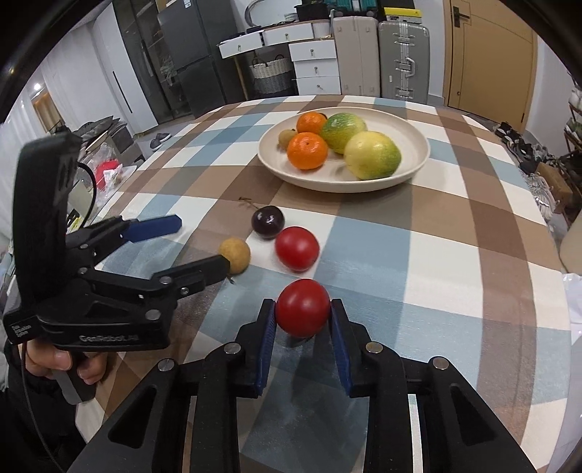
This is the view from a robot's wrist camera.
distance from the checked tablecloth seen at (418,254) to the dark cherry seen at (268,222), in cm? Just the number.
14.0
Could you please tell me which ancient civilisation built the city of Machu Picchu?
The Inca
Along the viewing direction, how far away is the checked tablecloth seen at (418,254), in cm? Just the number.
18.3
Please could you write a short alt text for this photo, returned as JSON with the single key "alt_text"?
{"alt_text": "A black gripper reaches over a striped tablecloth towards a round red object, with a bowl of orange and green fruit behind it."}
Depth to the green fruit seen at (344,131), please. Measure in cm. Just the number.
23.9
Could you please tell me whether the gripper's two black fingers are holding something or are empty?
The two black fingers appear to be closed around a round red object.
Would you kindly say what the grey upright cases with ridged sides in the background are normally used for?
Carrying belongings when travelling
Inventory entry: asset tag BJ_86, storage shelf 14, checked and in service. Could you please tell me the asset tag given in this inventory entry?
The asset tag is BJ_86.
